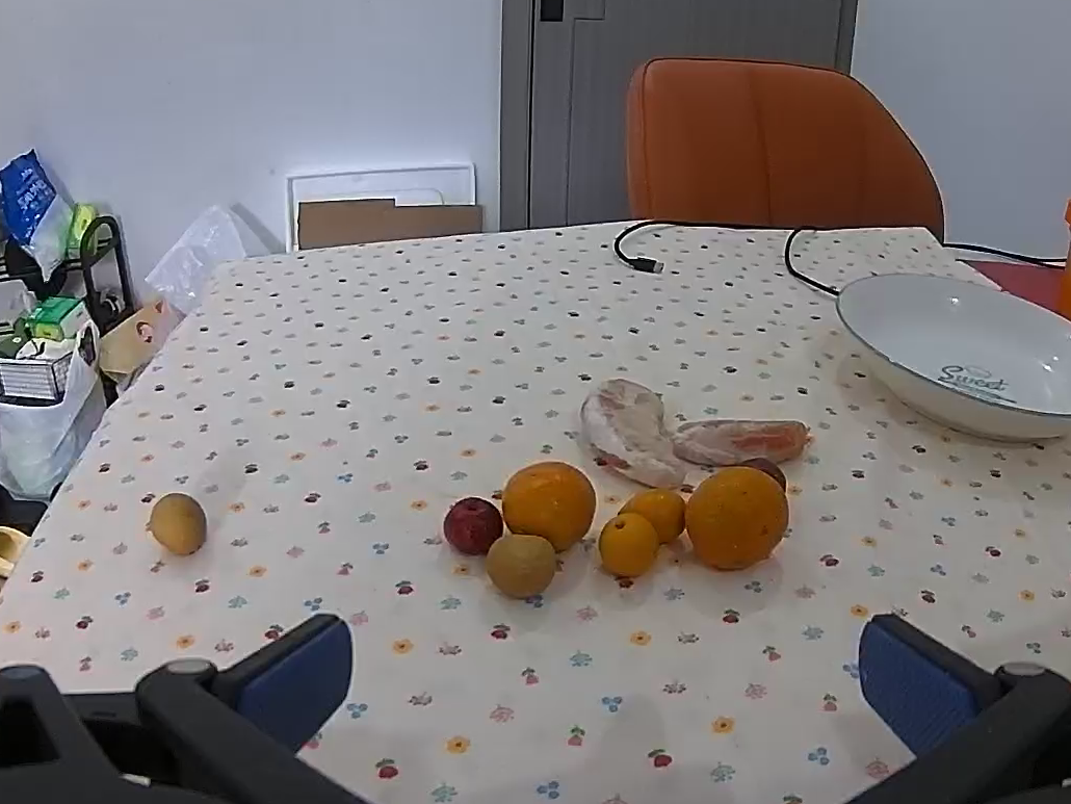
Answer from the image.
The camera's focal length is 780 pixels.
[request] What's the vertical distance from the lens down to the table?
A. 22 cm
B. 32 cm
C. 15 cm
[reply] A
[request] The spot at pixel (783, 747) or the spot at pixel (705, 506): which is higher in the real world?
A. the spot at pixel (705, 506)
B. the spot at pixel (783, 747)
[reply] A
